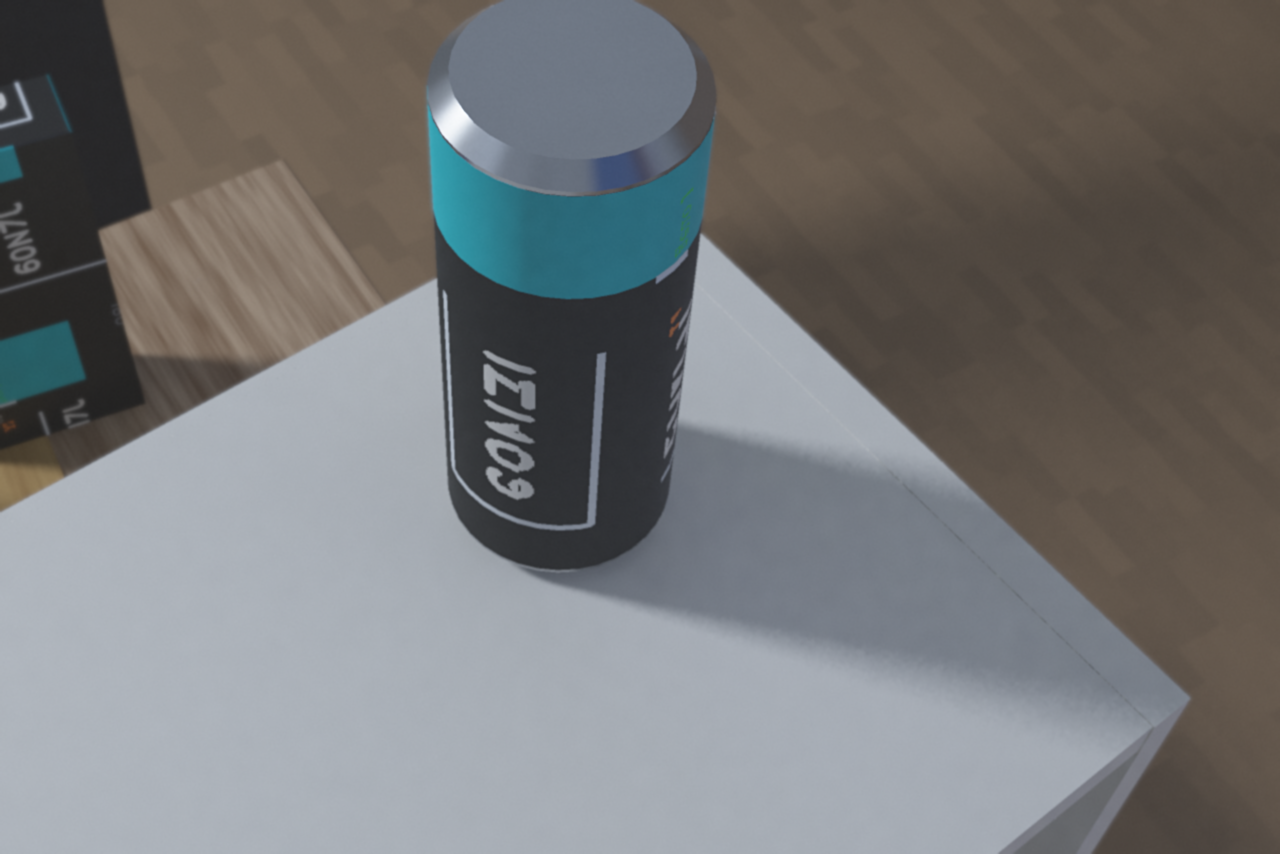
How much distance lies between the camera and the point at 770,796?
15.38 inches

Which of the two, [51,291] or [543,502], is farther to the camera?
[51,291]

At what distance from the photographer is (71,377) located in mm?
875

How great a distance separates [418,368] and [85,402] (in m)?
0.490

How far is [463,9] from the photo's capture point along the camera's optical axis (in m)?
2.012

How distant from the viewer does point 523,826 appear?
383 mm

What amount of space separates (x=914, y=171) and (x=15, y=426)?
120.9 centimetres

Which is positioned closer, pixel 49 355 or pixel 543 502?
pixel 543 502

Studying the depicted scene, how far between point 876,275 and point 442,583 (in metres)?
1.435

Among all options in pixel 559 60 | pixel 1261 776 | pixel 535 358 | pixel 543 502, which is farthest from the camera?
pixel 1261 776

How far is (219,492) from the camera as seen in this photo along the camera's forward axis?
1.407 feet

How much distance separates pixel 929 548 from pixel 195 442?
17.8 cm

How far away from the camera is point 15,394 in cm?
86.6

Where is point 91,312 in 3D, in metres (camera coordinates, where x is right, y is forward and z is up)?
(-0.257, 0.847, 0.054)

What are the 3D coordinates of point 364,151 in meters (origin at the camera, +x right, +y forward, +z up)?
(-0.286, 1.874, 0.286)

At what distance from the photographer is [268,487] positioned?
43.1 cm

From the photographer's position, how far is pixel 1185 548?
1.638m
